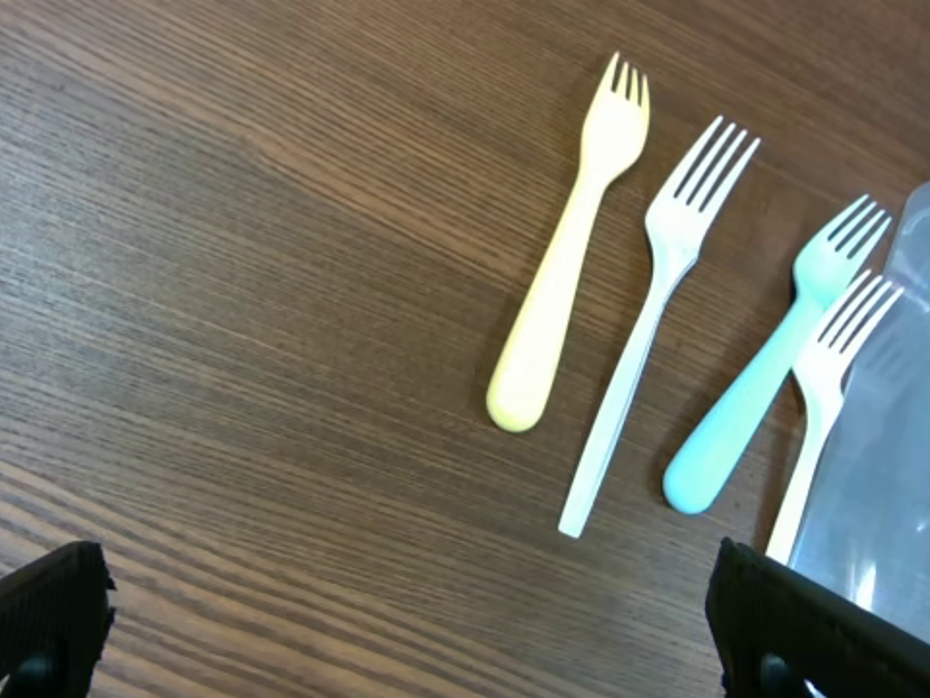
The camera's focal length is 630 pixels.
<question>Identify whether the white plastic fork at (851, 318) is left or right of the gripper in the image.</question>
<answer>right</answer>
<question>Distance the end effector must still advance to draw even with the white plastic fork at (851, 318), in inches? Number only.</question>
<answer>7.0</answer>
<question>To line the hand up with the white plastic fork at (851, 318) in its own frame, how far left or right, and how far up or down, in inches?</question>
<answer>right 7.5, down 1.4</answer>
